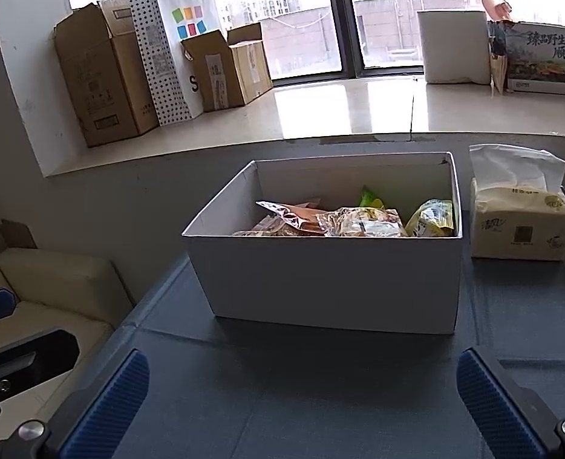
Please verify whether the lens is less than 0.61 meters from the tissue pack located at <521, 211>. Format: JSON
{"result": true}

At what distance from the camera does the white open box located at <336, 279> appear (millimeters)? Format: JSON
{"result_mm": 355}

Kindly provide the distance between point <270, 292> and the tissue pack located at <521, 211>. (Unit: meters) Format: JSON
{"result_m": 0.310}

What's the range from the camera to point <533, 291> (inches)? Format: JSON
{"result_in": 14.2}

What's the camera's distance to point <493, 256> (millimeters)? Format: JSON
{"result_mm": 422}

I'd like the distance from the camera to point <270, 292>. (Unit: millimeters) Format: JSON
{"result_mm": 394}

